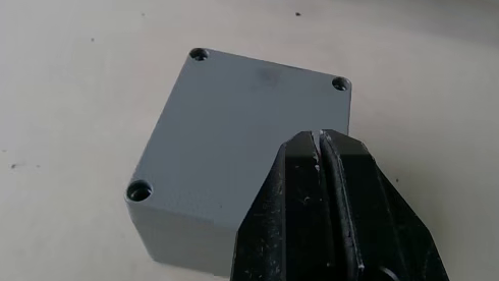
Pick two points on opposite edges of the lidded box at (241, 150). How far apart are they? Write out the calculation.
True size ≈ 9.3 cm
Edges: (187, 267), (281, 64)
Size in pixels = √((281 − 187)² + (267 − 64)²) = 224 px
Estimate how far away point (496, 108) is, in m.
0.25
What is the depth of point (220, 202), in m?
0.13
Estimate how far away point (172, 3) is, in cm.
27.6
